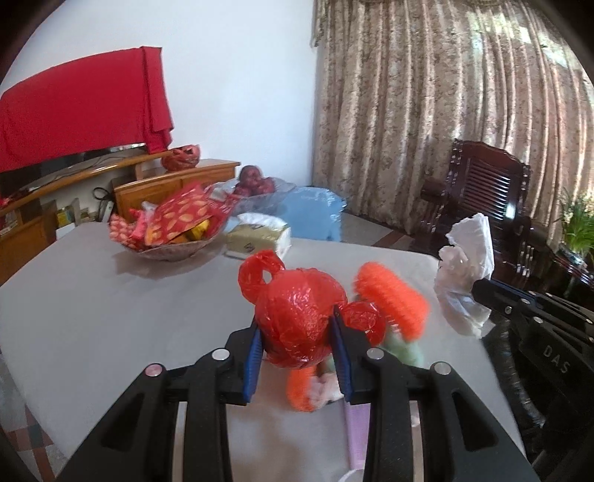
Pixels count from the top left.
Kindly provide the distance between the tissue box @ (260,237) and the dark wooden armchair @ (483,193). It's about 168.9 cm.
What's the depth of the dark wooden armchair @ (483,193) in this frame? Looks like 121.6 cm.
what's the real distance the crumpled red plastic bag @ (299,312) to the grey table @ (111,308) 38.3 cm or so.
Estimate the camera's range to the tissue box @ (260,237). Looks like 43.0 cm.
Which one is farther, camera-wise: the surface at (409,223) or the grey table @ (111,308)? The surface at (409,223) is deeper.
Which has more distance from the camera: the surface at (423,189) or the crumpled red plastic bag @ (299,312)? Looks like the surface at (423,189).
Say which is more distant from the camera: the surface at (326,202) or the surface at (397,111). Probably the surface at (397,111).
